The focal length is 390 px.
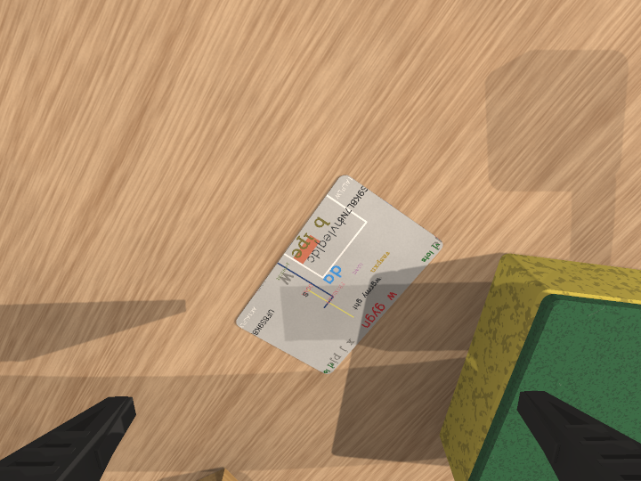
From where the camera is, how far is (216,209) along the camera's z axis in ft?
0.528

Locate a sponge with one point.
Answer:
(551, 350)

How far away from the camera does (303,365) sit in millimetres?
192

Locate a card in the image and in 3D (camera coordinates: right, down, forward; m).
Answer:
(338, 276), at (0.008, 0.016, 0.172)

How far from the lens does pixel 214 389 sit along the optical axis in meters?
0.197

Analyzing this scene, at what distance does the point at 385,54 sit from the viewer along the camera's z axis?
139 mm

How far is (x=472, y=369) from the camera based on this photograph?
0.181 metres

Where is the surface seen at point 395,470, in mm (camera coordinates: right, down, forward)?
(42, 129, 221)

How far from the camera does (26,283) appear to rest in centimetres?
17.3

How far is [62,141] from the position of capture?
15.0 cm

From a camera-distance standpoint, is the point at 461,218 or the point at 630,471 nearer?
the point at 630,471

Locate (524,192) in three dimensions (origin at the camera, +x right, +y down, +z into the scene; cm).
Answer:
(8.3, -1.9, 15.9)

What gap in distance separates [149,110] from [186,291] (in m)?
0.077

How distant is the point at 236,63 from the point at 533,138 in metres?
0.115

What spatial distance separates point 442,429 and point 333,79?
0.587 feet

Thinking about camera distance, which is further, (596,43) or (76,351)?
(76,351)

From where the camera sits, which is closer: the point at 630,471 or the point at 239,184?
the point at 630,471

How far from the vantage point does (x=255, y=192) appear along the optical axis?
158mm

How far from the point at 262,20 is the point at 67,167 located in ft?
0.308
